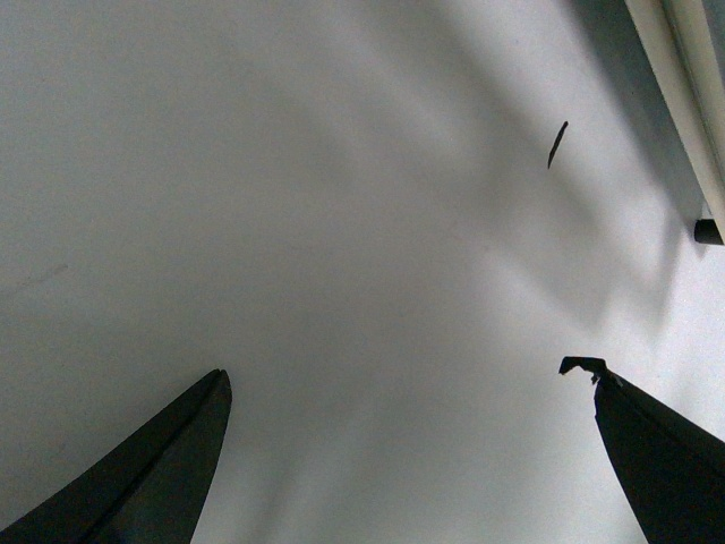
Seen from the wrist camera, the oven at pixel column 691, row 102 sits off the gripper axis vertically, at 4.2 centimeters up.
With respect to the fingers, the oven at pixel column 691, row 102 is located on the right.
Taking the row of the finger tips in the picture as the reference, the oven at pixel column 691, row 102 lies above it.
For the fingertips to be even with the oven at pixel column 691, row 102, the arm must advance 10.2 centimeters.
